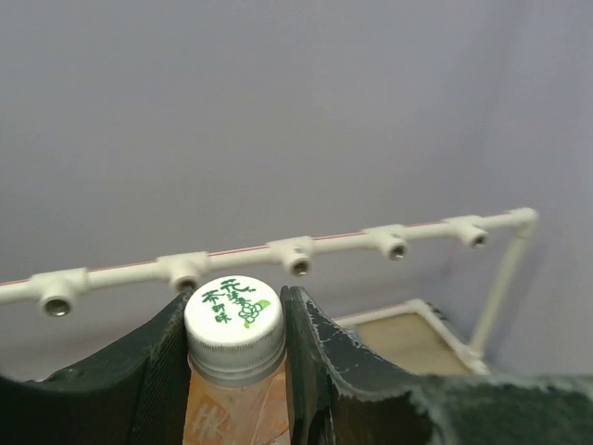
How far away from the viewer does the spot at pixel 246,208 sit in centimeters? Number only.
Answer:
74.6
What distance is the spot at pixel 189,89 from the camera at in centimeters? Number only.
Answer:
61.6
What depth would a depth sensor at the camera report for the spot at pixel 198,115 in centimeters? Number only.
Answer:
64.0
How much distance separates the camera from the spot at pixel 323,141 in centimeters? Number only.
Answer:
74.6
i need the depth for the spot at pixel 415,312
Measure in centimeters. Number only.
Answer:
103.3
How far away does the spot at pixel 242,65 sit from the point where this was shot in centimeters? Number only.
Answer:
63.2
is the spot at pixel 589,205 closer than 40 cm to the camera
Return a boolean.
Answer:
false
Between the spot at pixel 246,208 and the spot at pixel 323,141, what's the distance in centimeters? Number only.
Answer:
19.0
